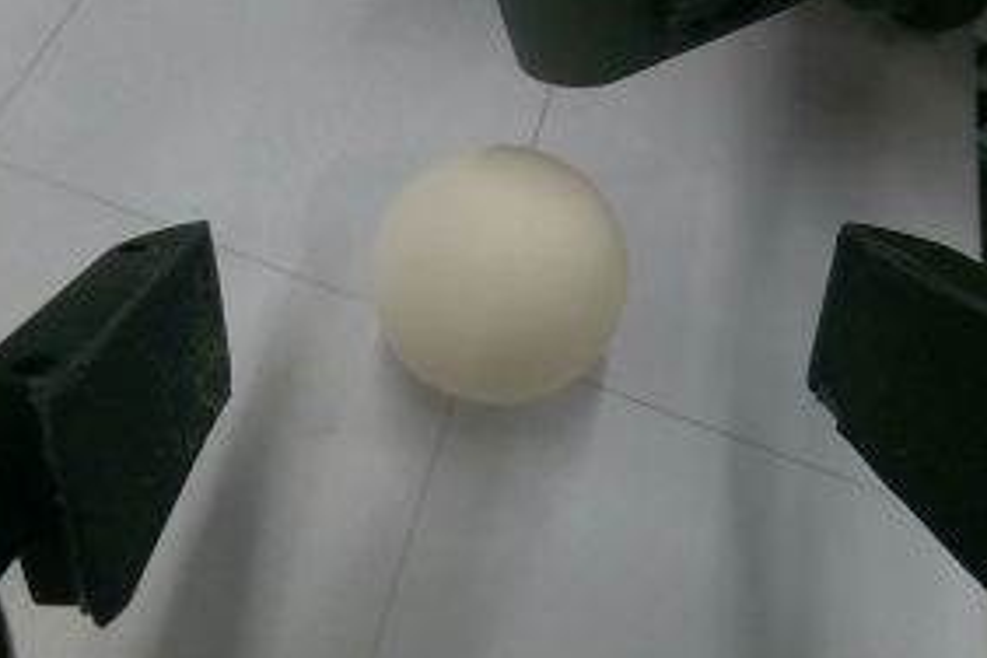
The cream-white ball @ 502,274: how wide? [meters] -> About 0.038m.
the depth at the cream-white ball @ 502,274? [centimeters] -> It's 10.6cm away.
